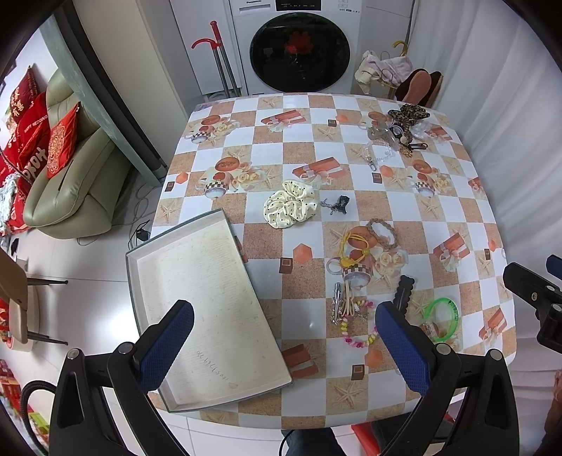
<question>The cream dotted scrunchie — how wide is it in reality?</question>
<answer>about 0.093 m</answer>
